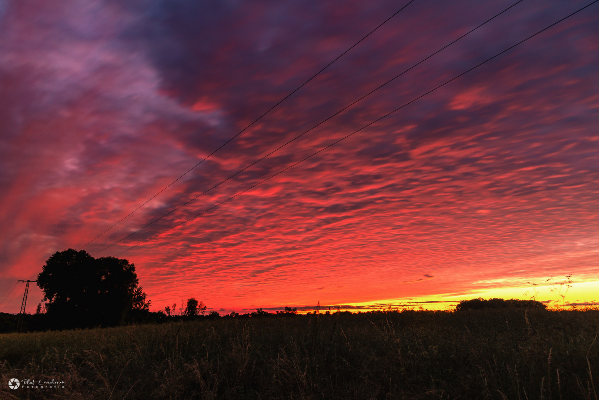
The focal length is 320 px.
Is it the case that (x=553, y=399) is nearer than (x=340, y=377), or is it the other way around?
(x=553, y=399)

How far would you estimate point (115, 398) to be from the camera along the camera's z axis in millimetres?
5926

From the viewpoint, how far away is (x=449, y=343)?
8.20m

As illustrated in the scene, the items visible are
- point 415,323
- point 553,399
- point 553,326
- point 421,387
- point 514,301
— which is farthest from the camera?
point 514,301

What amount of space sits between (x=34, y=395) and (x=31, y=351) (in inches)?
302

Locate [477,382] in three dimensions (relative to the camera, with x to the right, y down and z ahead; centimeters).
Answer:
(321, 330, 575)

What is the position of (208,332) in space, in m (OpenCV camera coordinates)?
(-3.41, 4.97, 11.90)

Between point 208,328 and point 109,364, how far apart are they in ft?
15.5

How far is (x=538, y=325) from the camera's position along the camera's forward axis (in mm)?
10438

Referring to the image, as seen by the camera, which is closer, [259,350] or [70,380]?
[70,380]

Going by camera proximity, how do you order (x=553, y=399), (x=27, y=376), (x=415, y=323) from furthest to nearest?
1. (x=415, y=323)
2. (x=27, y=376)
3. (x=553, y=399)

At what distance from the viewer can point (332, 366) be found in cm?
730

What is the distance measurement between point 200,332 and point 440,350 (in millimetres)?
8622

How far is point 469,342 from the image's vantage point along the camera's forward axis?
818 cm

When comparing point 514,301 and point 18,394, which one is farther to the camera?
point 514,301

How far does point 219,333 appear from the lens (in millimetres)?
11484

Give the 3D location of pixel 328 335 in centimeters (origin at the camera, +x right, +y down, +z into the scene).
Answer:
(88, 407, 952)

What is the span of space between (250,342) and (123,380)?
337 cm

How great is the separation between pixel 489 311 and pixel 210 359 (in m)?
15.5

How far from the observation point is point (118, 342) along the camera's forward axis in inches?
472

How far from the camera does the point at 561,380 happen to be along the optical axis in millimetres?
5508

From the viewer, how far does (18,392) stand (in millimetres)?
6488

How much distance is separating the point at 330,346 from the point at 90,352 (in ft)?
23.7
